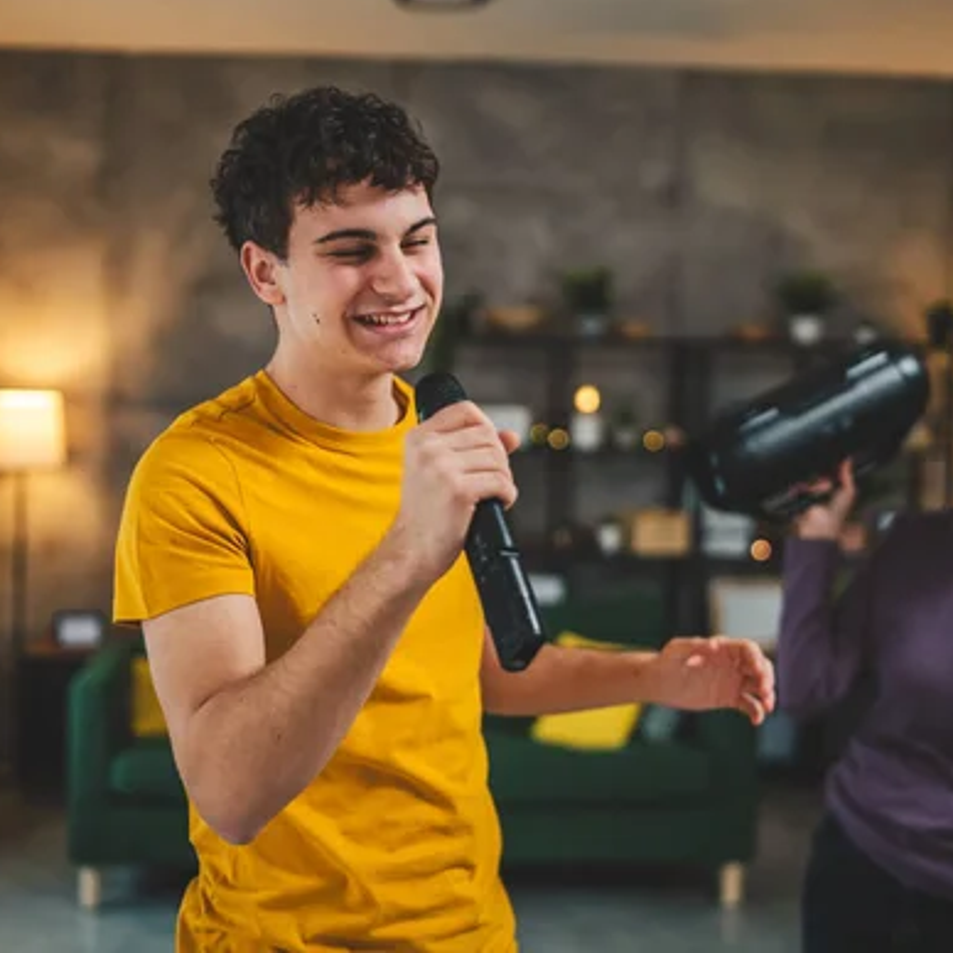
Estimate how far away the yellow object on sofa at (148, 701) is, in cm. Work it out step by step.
Edge pixels: (133, 656), (154, 738)
Real size ~ 26.7 cm
Apparent size = sqrt((154 - 133)**2 + (738 - 656)**2) = 85 px
Focal length ~ 1250 px
Depth = focal length * real size / apparent size = 1250 * 26.7 / 85 = 392.6 cm
